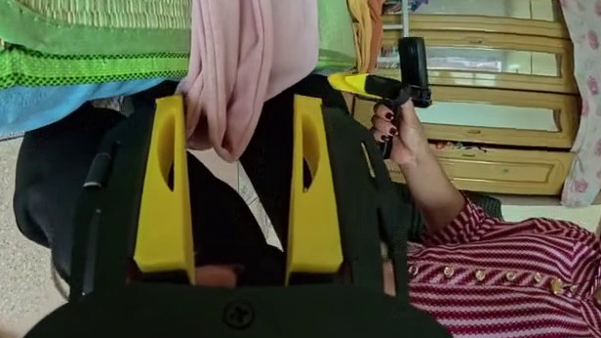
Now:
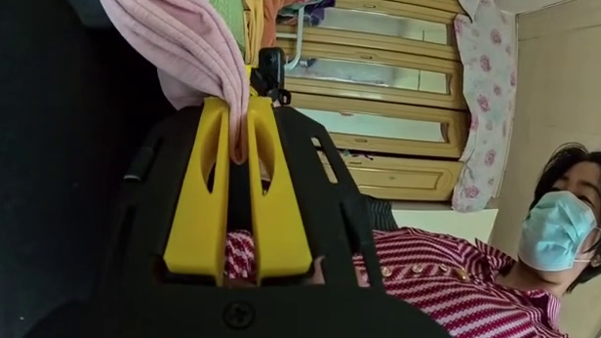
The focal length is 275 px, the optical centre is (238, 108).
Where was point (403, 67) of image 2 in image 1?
[514, 50]
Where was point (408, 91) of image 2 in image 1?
[519, 75]
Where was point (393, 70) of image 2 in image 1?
[504, 54]
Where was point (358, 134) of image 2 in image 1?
[471, 125]
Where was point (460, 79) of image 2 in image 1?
[571, 59]
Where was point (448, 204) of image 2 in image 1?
[557, 199]
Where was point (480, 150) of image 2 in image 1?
[590, 140]
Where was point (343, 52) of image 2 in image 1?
[451, 38]
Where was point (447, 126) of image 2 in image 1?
[559, 113]
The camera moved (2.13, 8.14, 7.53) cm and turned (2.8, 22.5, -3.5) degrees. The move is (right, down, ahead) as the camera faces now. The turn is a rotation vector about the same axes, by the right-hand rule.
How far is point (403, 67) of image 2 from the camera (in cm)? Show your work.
In image 1: (514, 50)
Lens distortion: too large to triangulate
Estimated depth ≈ 177.4 cm
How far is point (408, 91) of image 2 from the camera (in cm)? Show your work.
In image 1: (519, 75)
Lens distortion: too large to triangulate
Estimated depth ≈ 177.5 cm
